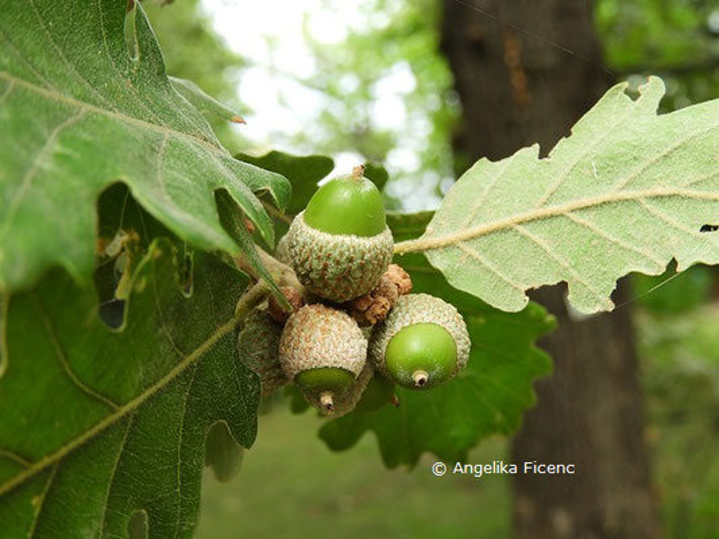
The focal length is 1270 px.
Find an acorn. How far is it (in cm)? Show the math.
Position in the image: (341, 239)
Endpoints: (328, 298), (358, 167)
Apparent size = sqrt((358 - 328)^2 + (298 - 167)^2) = 134 px
Actual size: about 2.3 cm
Distance = focal length * actual size / apparent size = 1270 * 2.3 / 134 = 21.8 cm
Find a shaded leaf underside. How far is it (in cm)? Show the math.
Position in the image: (586, 205)
Endpoints: (397, 251), (718, 154)
Apparent size = sqrt((718 - 397)^2 + (251 - 154)^2) = 335 px
Actual size: about 6.2 cm
Distance = focal length * actual size / apparent size = 1270 * 6.2 / 335 = 23.5 cm
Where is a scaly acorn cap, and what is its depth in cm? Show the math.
Position in the image: (337, 260)
Endpoints: (289, 252), (386, 268)
Apparent size = sqrt((386 - 289)^2 + (268 - 252)^2) = 98 px
Actual size: about 1.7 cm
Distance = focal length * actual size / apparent size = 1270 * 1.7 / 98 = 22.0 cm
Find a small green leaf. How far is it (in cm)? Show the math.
Position in the image: (466, 394)
Endpoints: (390, 466), (530, 305)
Apparent size = sqrt((530 - 390)^2 + (466 - 305)^2) = 213 px
Actual size: about 5.1 cm
Distance = focal length * actual size / apparent size = 1270 * 5.1 / 213 = 30.4 cm
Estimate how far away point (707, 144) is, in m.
0.231
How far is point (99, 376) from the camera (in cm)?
19.8
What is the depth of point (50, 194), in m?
0.172
